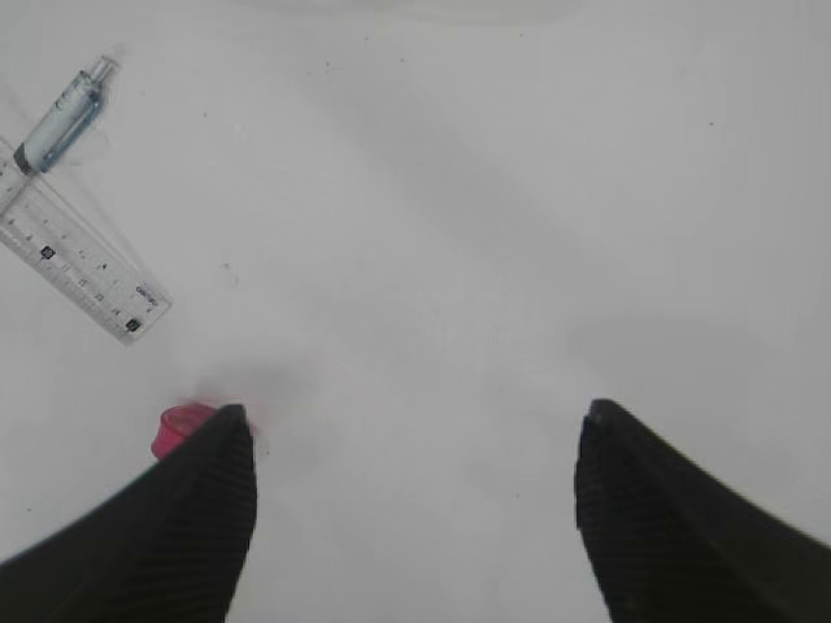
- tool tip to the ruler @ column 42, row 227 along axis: 19 centimeters.
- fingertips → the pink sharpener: 21 centimeters.
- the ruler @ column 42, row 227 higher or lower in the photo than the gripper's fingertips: Higher.
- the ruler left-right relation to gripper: Left.
